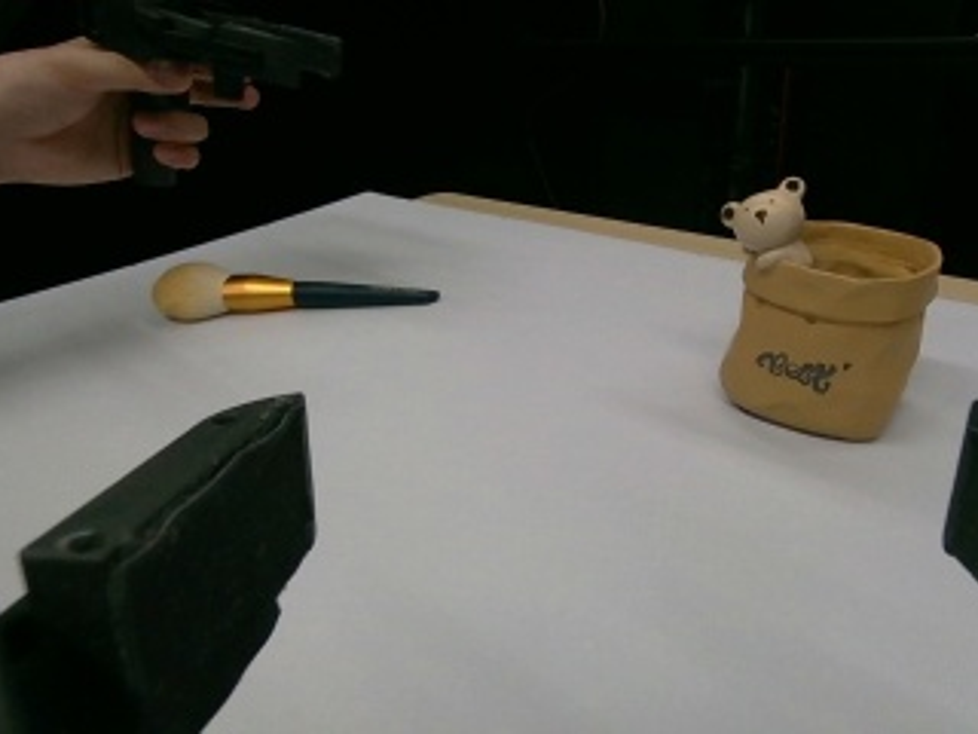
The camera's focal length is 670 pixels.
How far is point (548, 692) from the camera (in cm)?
19.6
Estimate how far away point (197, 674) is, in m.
0.065
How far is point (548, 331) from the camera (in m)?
0.402
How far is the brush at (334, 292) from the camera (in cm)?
43.6
